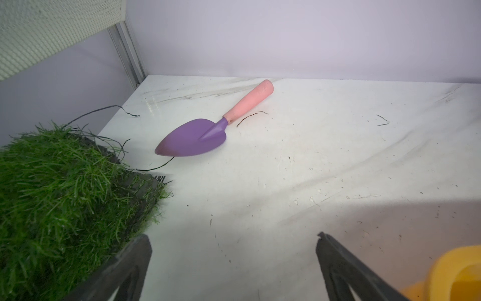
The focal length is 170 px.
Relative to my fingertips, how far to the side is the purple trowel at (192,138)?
6.5 cm left, approximately.

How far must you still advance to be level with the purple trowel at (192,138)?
I'd say 16.6 cm.

